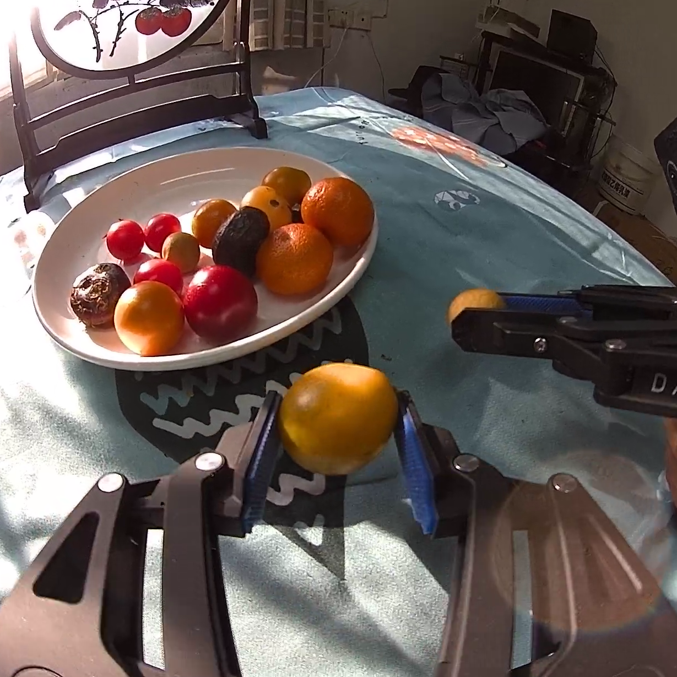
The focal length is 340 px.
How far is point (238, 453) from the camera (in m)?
0.09
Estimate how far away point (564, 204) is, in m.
0.37
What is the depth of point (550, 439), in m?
0.15
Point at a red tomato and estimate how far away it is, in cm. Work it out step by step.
Pixel: (218, 297)
Edges: (192, 276), (245, 329)
Size in the image = √((245 − 192)² + (329 − 276)²) = 75 px
Actual size ≈ 3.8 cm
Distance from the camera = focal length × actual size / size in the image = 340 × 3.8 / 75 = 17.2 cm
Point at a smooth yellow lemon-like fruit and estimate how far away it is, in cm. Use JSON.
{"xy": [337, 416], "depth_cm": 9.9}
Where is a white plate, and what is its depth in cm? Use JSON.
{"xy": [172, 184], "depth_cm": 28.5}
